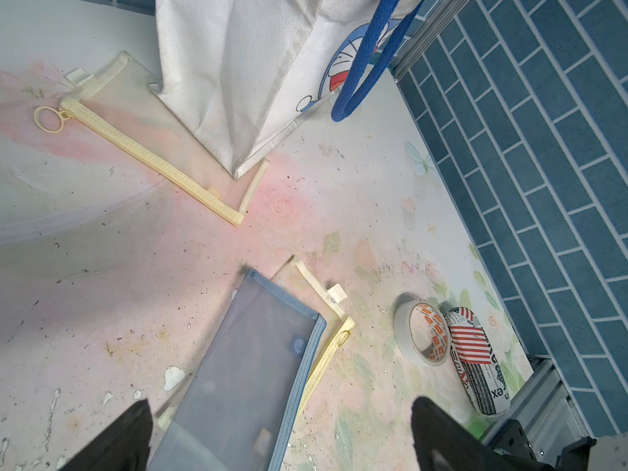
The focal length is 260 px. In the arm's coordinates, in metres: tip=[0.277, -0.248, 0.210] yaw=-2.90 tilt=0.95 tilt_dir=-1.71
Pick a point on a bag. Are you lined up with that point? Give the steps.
Bag: pixel (254, 59)
Where the gripper would land if lowered straight down: (189, 380)
Gap right in the picture: about 0.007 m
Gap up in the picture: about 0.271 m
Picture right, in the arm's axes = (cos(yaw), sin(yaw)) = (cos(-2.90), sin(-2.90)) = (-0.971, -0.239)
Picture up, in the arm's axes = (-sin(yaw), cos(yaw)) = (0.239, -0.971)
Move = gap right * picture right + gap up * picture up = 0.007 * (-0.971, -0.239) + 0.271 * (0.239, -0.971) = (0.058, -0.265) m
Target = tip + move = (0.277, -0.248) + (0.058, -0.265) = (0.335, -0.513) m
Length of the move = sqrt(0.058^2 + (-0.265)^2) = 0.271 m
Lined up (within 0.02 m)? 0.271 >= 0.02, so no
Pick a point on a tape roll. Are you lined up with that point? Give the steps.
Tape roll: pixel (411, 311)
Where the gripper would land if lowered straight down: (189, 380)
Gap right in the picture: about 0.305 m
Gap up in the picture: about 0.081 m
Picture right, in the arm's axes = (cos(yaw), sin(yaw)) = (cos(-2.90), sin(-2.90)) = (-0.971, -0.239)
Picture up, in the arm's axes = (-sin(yaw), cos(yaw)) = (0.239, -0.971)
Move = gap right * picture right + gap up * picture up = 0.305 * (-0.971, -0.239) + 0.081 * (0.239, -0.971) = (-0.277, -0.152) m
Target = tip + move = (0.277, -0.248) + (-0.277, -0.152) = (0.000, -0.400) m
Length of the move = sqrt((-0.277)^2 + (-0.152)^2) = 0.316 m
Lined up (within 0.02 m)? 0.316 >= 0.02, so no
